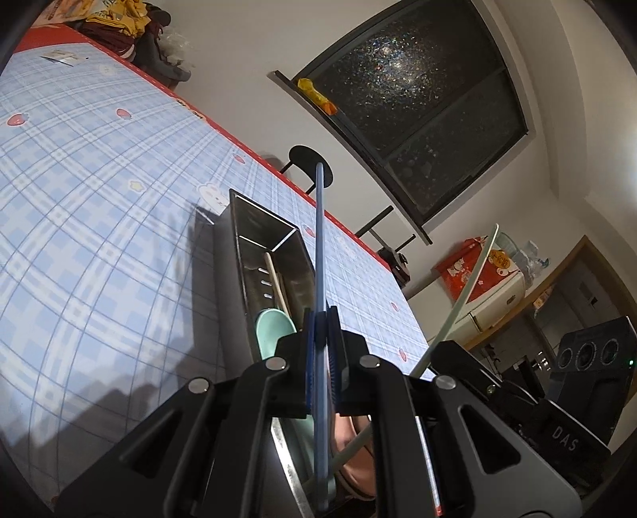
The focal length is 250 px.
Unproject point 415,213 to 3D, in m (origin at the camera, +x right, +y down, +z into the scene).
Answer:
(0.732, -0.321, 1.743)

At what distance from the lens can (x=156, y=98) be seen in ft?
0.946

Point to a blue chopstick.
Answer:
(319, 247)

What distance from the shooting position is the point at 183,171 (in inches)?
9.59

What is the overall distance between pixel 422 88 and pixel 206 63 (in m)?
1.219

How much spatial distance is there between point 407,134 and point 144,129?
1.508 meters

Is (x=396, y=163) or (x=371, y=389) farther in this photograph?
(x=396, y=163)

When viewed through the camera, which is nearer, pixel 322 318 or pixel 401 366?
pixel 322 318

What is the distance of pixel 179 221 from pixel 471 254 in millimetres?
2049

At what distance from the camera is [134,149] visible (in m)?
0.190

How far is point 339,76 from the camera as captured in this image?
1.058m

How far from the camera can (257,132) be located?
109.3 cm

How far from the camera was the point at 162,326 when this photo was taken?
0.413ft

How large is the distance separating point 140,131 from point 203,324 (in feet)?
0.824

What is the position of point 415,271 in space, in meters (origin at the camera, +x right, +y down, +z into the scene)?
(0.828, 0.139, 1.990)

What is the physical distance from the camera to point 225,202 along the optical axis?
277 millimetres

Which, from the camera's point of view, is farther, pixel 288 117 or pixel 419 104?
pixel 419 104

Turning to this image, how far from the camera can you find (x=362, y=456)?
0.130 m
